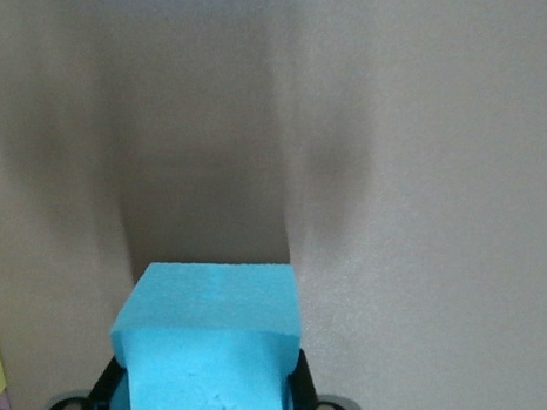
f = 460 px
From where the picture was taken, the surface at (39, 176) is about 0.180 m away.
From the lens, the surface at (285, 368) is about 0.134 m away.
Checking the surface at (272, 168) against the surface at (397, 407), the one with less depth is the surface at (272, 168).
